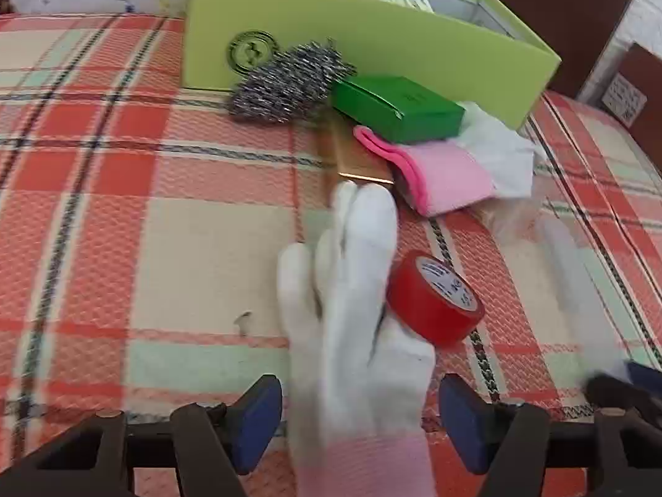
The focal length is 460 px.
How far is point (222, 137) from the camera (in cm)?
26.4
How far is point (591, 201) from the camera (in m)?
0.36
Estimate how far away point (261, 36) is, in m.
0.26
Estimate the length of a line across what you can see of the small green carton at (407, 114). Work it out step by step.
Physical size ~ 7.7 cm
Endpoints: (340, 81), (452, 137)
Size in pixels = sqrt((452 - 340)**2 + (137 - 81)**2) = 125 px
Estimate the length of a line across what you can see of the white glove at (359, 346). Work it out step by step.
Physical size ~ 6.1 cm
Endpoints: (288, 352), (430, 342)
Size in pixels = sqrt((430 - 288)**2 + (352 - 342)**2) = 142 px
